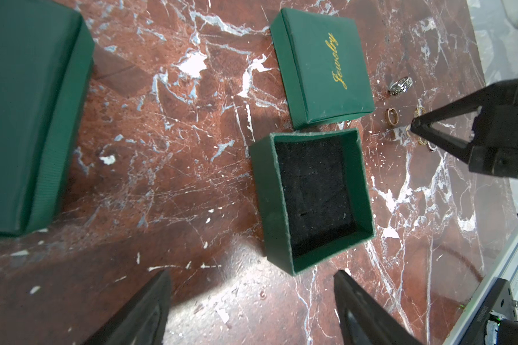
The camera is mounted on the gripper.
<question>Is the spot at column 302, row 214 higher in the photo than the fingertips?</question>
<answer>yes</answer>
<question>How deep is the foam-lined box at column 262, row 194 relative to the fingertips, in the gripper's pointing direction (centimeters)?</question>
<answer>5.3</answer>
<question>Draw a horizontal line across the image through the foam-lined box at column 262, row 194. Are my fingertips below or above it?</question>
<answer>below</answer>
